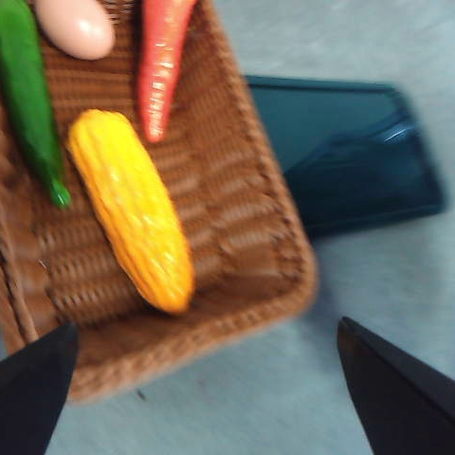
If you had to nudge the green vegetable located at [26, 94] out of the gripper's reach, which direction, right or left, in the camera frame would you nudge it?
left
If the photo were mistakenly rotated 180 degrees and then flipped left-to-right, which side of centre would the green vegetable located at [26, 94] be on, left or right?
left
